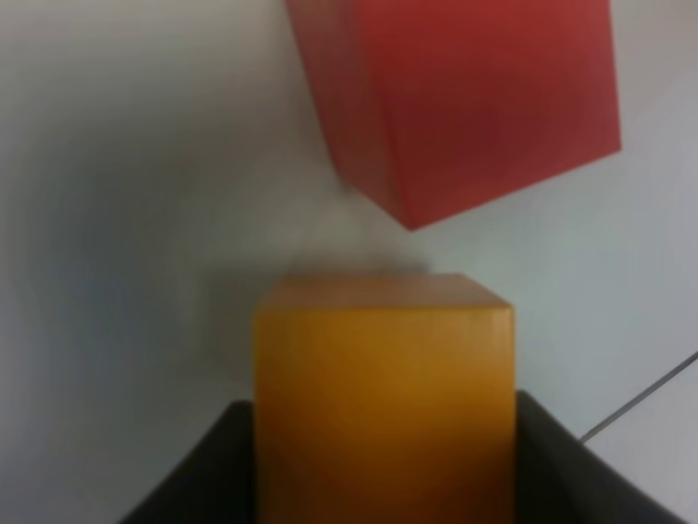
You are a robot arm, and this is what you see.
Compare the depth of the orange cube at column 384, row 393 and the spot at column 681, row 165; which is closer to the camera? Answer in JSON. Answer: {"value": "orange cube at column 384, row 393"}
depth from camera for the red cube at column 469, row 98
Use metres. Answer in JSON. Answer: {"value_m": 0.10}
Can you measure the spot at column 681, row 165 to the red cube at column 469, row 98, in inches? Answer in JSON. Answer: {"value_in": 4}
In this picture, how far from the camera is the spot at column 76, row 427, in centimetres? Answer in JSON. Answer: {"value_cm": 14}
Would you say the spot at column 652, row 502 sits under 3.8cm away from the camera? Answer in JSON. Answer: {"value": false}
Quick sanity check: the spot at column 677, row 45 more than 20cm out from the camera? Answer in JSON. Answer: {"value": false}
